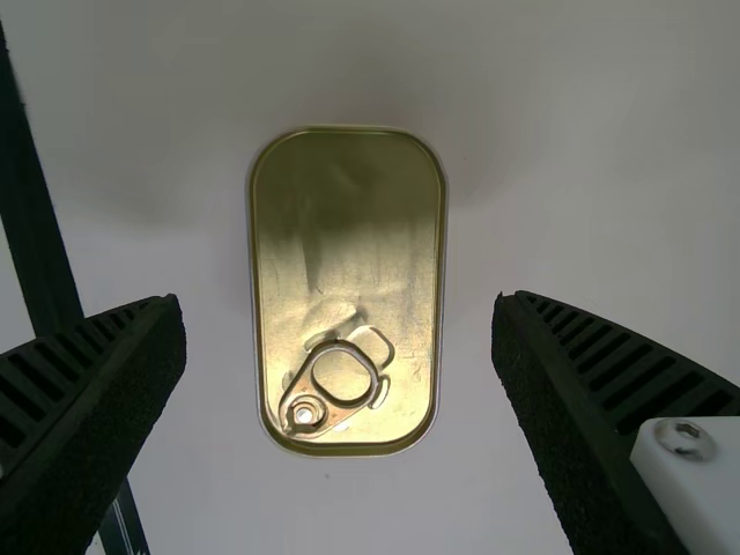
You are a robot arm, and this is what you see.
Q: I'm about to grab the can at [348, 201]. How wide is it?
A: About 0.06 metres
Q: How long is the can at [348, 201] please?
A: About 0.10 metres
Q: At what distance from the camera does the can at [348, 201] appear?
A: About 0.13 metres
